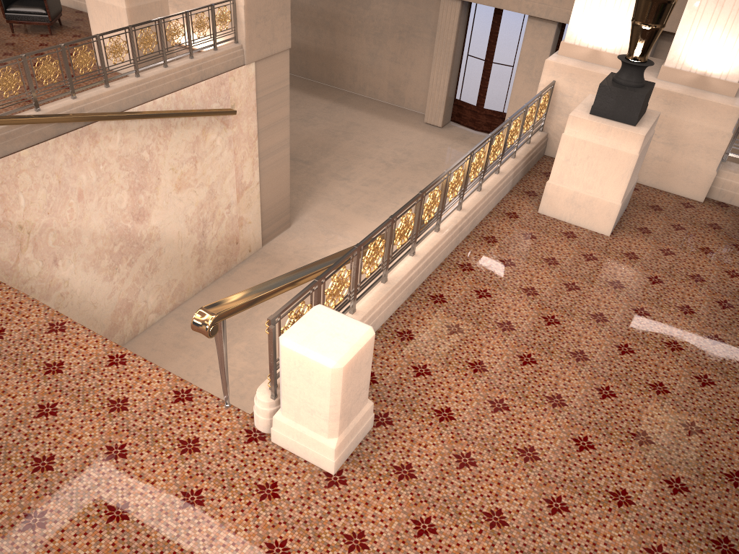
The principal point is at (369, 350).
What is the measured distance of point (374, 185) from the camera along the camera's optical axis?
41.3ft

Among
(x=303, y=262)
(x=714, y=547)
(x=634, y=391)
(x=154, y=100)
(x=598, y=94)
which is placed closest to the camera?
(x=714, y=547)

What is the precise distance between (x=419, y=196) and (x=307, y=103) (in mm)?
12135

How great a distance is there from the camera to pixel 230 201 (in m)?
9.41

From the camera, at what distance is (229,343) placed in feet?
28.9

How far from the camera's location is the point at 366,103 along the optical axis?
51.8ft

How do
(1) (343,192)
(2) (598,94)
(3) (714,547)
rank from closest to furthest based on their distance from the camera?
(3) (714,547) < (2) (598,94) < (1) (343,192)

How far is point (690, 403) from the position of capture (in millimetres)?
4295

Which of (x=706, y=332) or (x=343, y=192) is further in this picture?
(x=343, y=192)

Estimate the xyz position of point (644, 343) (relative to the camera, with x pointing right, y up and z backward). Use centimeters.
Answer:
(205, 5, -474)

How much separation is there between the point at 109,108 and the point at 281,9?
3139 millimetres

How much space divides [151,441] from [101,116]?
4.44 m

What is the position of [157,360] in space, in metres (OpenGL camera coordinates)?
(-2.81, -0.14, -8.44)

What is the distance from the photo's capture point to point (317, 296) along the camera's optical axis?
3748 mm

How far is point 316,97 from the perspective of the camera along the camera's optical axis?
623 inches

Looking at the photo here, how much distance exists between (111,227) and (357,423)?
209 inches

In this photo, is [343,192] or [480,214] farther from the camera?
[343,192]

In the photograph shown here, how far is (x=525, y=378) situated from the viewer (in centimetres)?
435

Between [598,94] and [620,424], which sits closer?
[620,424]

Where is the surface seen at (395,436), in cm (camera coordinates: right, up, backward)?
(16, -52, -387)

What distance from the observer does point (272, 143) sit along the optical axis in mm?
9756

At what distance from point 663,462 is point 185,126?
22.3 feet

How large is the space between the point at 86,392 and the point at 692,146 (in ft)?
19.6
